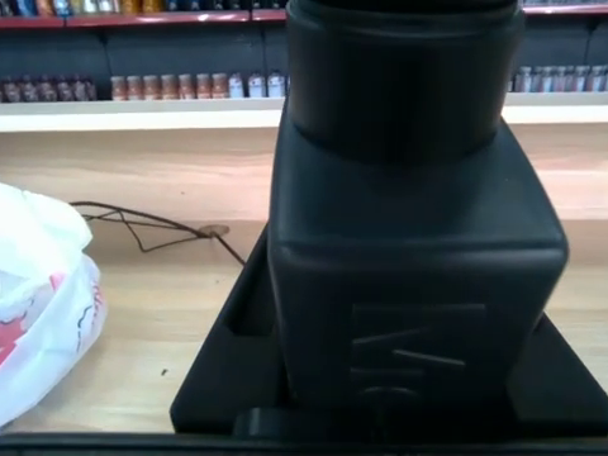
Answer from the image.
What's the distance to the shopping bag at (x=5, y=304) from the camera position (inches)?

approx. 16.5 in

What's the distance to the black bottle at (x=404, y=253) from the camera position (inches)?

approx. 2.0 in

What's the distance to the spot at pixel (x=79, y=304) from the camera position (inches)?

approx. 13.1 in

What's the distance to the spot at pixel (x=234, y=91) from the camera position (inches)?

approx. 70.6 in

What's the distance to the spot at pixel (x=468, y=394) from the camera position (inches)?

approx. 2.6 in

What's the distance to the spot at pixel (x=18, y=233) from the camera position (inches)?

approx. 15.1 in

